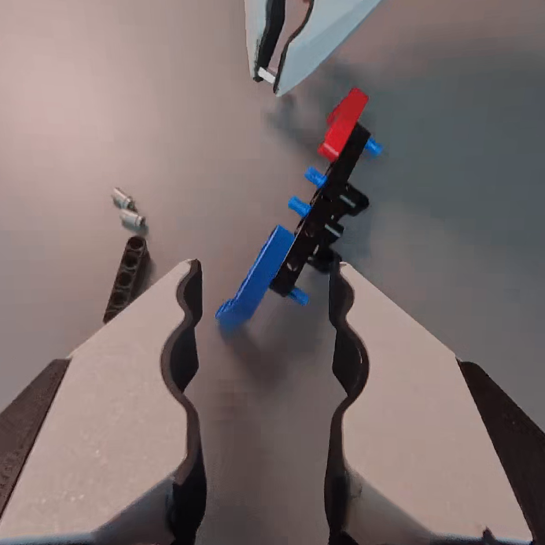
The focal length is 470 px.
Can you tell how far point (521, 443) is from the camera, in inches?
2.9 inches
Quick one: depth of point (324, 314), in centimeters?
18.7 centimeters
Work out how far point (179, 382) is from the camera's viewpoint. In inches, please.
4.1 inches
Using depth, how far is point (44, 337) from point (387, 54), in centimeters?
21.8 centimeters
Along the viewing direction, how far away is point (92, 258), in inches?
7.3 inches
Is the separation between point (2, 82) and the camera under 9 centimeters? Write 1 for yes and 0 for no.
0
